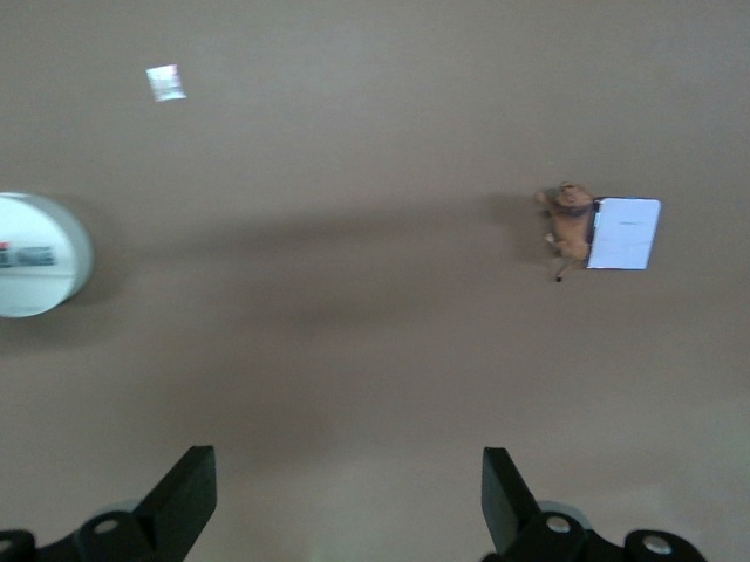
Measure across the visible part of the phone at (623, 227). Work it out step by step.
Actual size: about 8.4 cm
Opposite edges: (620, 268), (626, 198)
Size in pixels = sqrt((626 - 620)^2 + (268 - 198)^2) = 70 px
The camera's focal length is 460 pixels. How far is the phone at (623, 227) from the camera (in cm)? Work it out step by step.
Depth = focal length * actual size / size in pixels = 460 * 8.4 / 70 = 55.2 cm
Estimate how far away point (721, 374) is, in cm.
63.3
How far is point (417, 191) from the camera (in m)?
0.494
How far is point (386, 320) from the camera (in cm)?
53.6
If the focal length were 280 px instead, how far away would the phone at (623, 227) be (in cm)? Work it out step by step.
Depth = focal length * actual size / size in pixels = 280 * 8.4 / 70 = 33.6 cm
